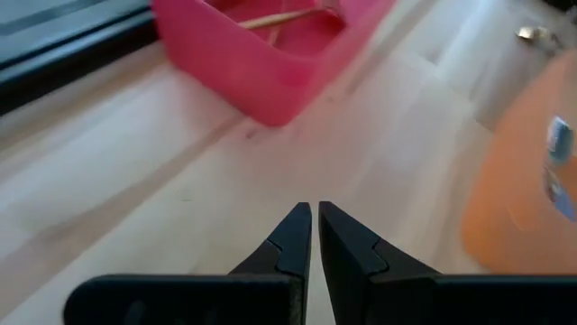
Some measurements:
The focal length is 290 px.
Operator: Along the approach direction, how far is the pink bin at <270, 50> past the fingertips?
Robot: about 5.9 cm
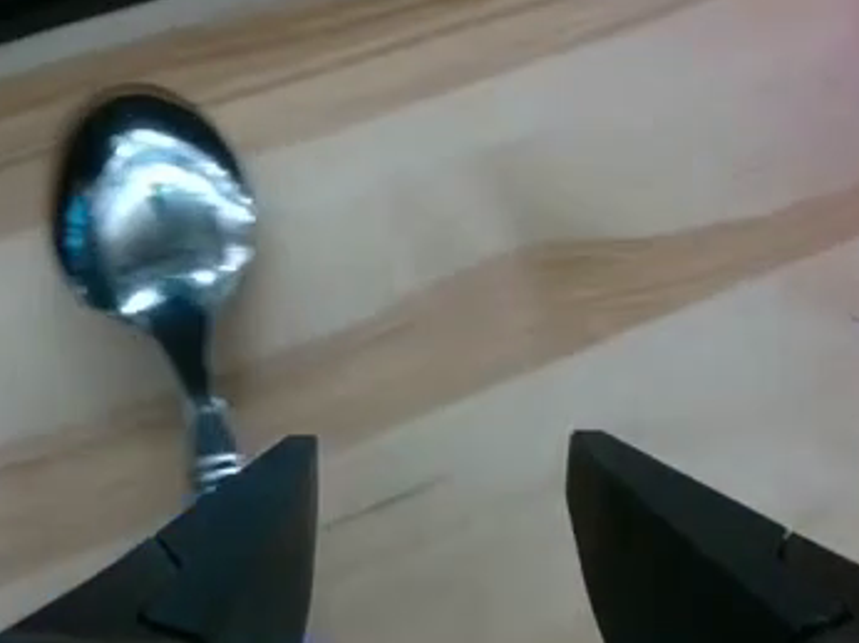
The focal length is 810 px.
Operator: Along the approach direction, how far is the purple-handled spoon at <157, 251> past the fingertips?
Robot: about 3.8 cm
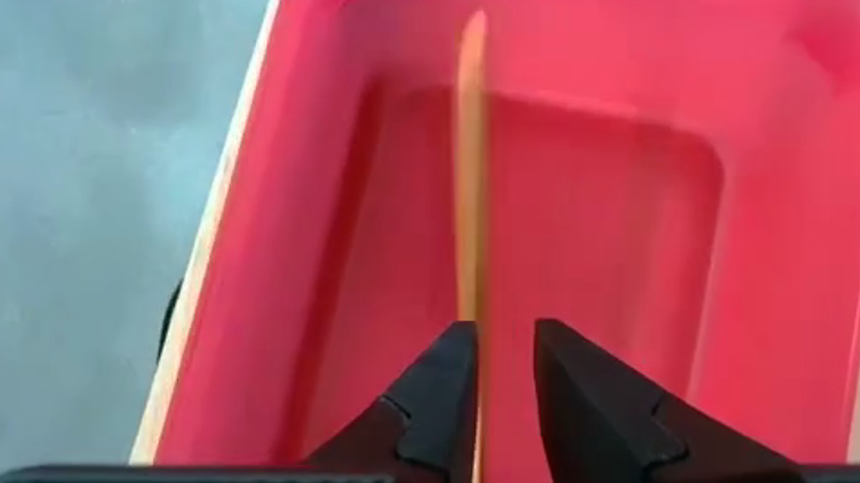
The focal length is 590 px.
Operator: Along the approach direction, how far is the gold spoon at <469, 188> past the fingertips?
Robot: about 6.8 cm
